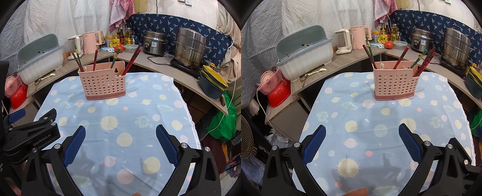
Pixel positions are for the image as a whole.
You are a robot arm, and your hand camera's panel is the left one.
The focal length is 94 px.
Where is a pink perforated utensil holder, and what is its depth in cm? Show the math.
Position in the image: (104, 83)
Edge pixels: (81, 83), (125, 78)
Span in the image = √((125 - 81)² + (83 - 78)²) = 44 px
True span ≈ 18.2 cm
Distance = focal length × true span / span in the image = 94 × 18.2 / 44 = 38.9 cm
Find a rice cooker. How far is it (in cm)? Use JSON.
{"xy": [155, 44], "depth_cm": 74.6}
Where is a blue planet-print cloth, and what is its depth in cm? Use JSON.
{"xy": [120, 117], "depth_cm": 34.8}
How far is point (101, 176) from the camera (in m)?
0.198
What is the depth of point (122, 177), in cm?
19.7
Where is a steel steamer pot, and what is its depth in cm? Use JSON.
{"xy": [190, 48], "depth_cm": 46.7}
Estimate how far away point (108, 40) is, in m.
0.924
